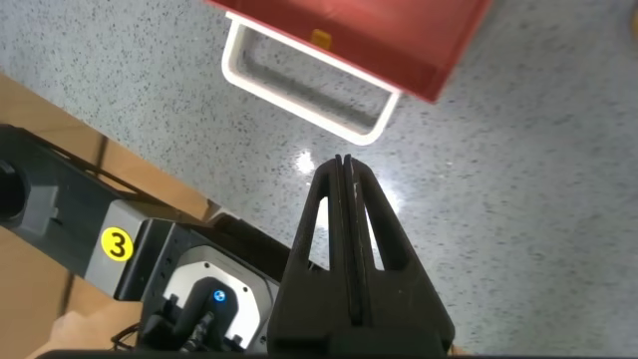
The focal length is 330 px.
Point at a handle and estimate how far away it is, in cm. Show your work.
Position in the image: (297, 106)
Opposite edges: (227, 44), (386, 121)
Size in the image = √((386 − 227)² + (121 − 44)²) = 177 px
Actual size ≈ 14.9 cm
Depth = focal length × actual size / size in the image = 330 × 14.9 / 177 = 27.8 cm
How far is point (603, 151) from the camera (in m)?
0.25
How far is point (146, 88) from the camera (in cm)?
34.4
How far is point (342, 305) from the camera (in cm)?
7.4
